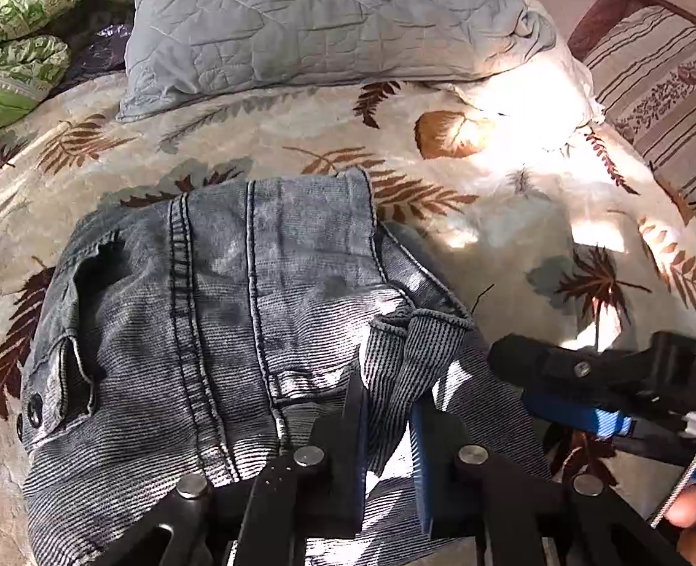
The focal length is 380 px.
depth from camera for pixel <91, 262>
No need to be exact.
about 165 millimeters

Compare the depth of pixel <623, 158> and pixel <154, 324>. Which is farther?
pixel <623, 158>

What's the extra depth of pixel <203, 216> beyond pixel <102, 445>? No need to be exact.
about 66 millimeters

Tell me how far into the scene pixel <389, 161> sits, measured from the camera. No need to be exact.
about 366 millimeters

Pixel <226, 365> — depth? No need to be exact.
about 147 millimeters

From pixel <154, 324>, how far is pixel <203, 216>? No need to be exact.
about 63 millimeters

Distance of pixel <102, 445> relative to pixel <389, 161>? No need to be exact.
about 341 millimeters

